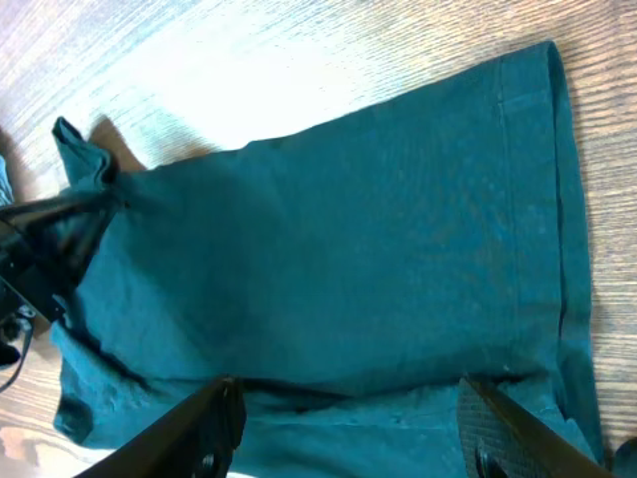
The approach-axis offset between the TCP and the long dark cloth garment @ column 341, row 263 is 6.8 inches.
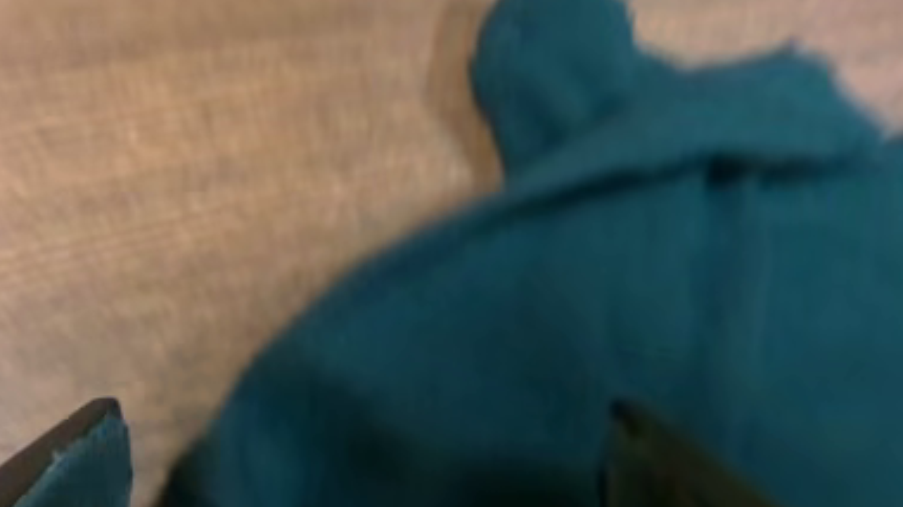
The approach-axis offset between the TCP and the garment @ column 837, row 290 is 3.4 inches.
